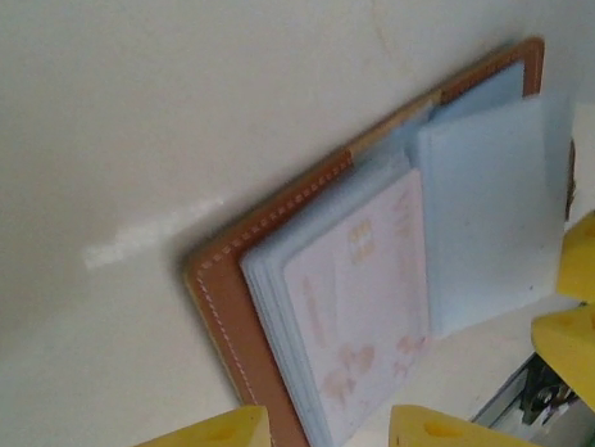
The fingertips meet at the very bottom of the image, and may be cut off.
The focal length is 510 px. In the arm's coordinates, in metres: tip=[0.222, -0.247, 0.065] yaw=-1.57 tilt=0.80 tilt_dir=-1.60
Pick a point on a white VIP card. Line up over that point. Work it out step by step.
White VIP card: pixel (355, 281)
Going straight down, the gripper lands at: (184, 320)
Gap right in the image ≈ 0.049 m
Gap up in the image ≈ -0.005 m (as if seen from straight overhead; perspective puts the point's pixel above the landing spot)
Image right, in the arm's axes = (cos(yaw), sin(yaw)) = (cos(-1.57), sin(-1.57)) = (0.001, -1.000)
Image up, in the arm's axes = (-sin(yaw), cos(yaw)) = (1.000, 0.001)
Move = gap right * image right + gap up * image up = 0.049 * (0.001, -1.000) + (-0.005) * (1.000, 0.001) = (-0.005, -0.049) m
New position = tip + move = (0.222, -0.247) + (-0.005, -0.049) = (0.217, -0.296) m
Distance to move = sqrt((-0.005)^2 + (-0.049)^2) = 0.049 m
Lined up before the move (within 0.02 m)? 0.049 >= 0.02, so no
